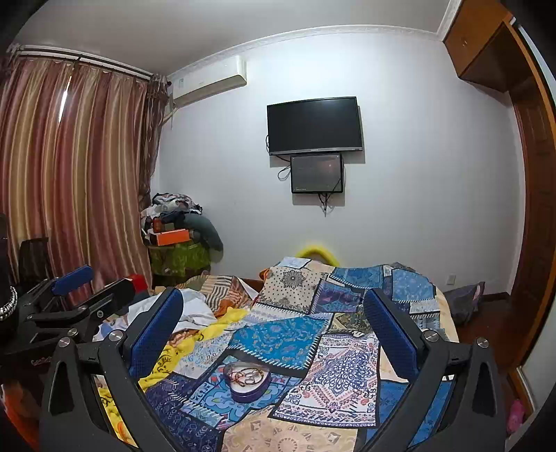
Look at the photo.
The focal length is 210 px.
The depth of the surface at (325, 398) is 0.29 m.
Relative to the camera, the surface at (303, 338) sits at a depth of 0.52 m.
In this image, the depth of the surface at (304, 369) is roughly 0.41 m.
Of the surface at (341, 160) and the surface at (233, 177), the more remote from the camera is the surface at (233, 177).
